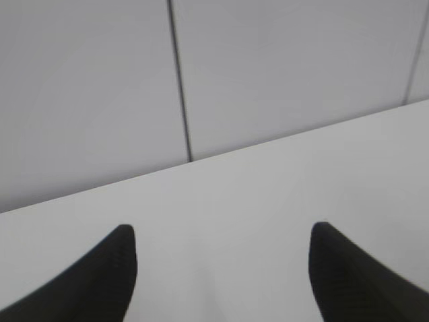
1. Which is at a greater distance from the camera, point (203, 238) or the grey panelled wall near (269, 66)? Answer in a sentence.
That would be the grey panelled wall near (269, 66).
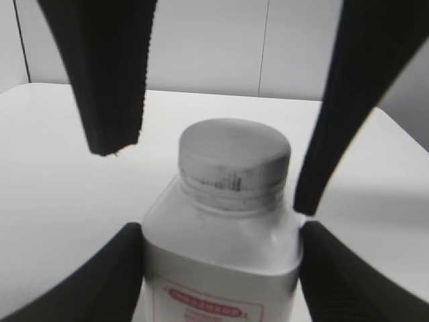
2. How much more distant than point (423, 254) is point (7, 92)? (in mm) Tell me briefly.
Close to 278 mm.
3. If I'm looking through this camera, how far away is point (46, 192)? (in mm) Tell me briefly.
325 mm or so.
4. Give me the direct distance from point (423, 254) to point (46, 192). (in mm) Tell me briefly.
Approximately 345 mm.
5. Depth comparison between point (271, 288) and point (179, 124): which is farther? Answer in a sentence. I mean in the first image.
The more distant is point (179, 124).
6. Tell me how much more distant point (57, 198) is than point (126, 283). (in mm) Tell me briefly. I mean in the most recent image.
Approximately 218 mm.
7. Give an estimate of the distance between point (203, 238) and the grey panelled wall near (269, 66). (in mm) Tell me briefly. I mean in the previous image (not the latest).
Close to 278 mm.
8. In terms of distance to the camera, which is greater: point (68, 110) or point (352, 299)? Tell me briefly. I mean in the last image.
point (68, 110)
